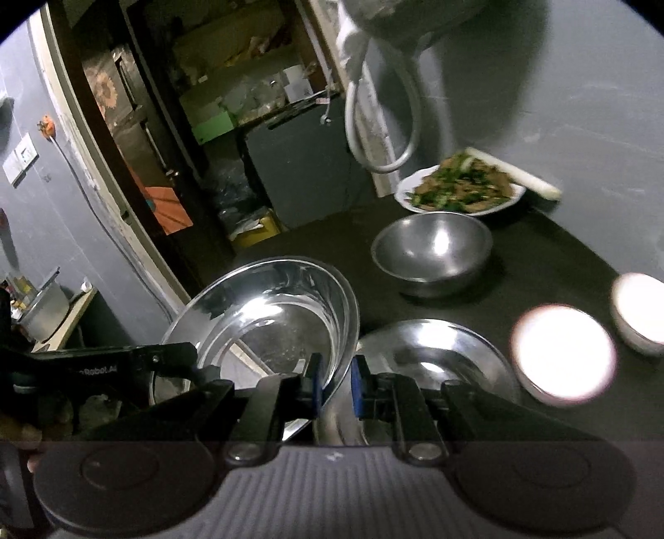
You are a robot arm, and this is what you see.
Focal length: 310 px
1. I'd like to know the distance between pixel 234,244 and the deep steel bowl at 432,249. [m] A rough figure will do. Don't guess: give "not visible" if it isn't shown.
1.55 metres
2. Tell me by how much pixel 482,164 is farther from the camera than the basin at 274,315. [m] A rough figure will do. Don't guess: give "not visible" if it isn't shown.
0.16 metres
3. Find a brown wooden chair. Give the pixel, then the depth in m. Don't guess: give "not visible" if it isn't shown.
not visible
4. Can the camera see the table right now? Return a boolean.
true
